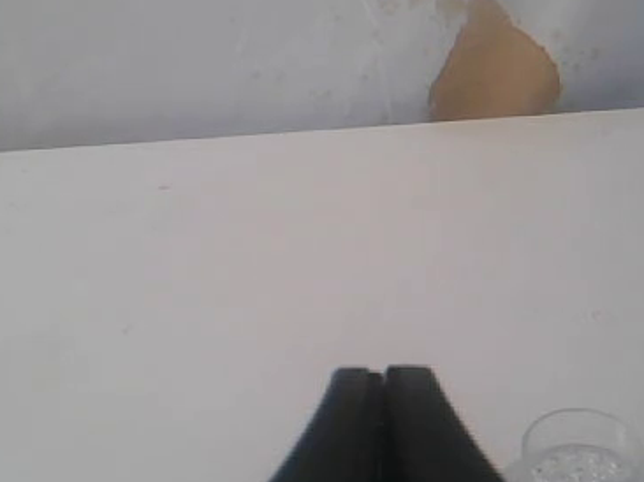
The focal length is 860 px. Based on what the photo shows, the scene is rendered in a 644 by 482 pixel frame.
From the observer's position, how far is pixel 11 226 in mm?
625

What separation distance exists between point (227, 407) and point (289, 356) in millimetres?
45

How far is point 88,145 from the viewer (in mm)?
761

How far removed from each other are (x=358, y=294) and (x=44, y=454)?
18.1 centimetres

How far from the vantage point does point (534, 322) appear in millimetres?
456

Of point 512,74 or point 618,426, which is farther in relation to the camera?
point 512,74

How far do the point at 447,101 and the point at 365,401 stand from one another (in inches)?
24.43

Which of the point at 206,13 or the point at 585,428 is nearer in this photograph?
the point at 585,428

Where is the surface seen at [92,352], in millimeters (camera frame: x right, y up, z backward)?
(-124, -60, -483)

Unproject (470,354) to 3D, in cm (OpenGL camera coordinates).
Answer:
(7.5, -5.7, -44.0)

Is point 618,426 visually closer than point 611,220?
Yes

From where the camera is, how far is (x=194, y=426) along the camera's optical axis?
0.421 m

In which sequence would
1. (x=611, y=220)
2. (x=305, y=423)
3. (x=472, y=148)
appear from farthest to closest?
1. (x=472, y=148)
2. (x=611, y=220)
3. (x=305, y=423)

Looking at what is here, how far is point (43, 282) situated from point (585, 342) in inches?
12.91

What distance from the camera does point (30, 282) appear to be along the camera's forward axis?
55.5cm

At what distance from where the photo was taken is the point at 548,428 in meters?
0.322

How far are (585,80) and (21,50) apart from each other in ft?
1.496

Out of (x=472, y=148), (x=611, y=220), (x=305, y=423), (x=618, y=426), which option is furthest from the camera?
(x=472, y=148)

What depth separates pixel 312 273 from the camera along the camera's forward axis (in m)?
0.524

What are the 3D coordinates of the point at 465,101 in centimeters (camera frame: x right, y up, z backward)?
(11.8, 11.5, -70.1)

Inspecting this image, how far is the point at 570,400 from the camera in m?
0.403

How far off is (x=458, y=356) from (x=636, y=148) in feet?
0.875

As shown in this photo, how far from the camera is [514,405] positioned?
0.405m
